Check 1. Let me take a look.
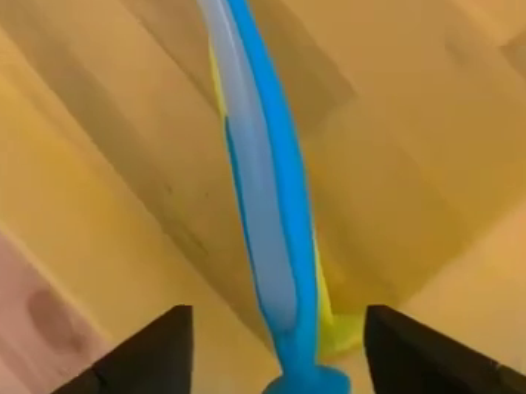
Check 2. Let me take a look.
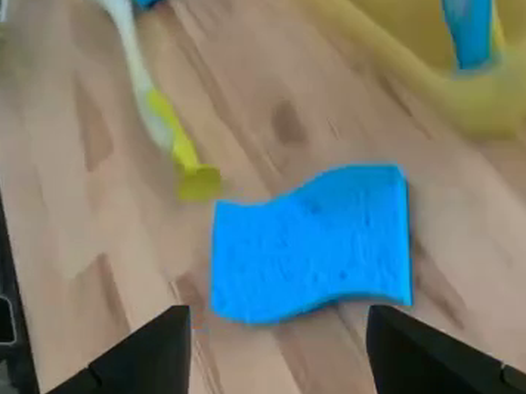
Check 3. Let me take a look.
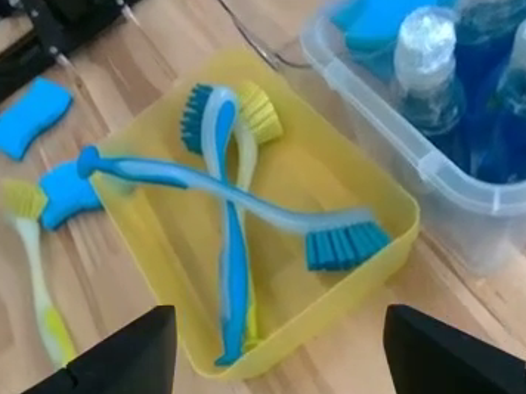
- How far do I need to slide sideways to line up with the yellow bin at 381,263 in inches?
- 3.3 in right
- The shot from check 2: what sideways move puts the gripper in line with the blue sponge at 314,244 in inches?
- 1.0 in right
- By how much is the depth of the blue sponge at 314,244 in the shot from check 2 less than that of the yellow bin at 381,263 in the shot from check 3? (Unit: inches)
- 3.2 in
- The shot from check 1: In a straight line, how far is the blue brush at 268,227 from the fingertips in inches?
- 1.2 in
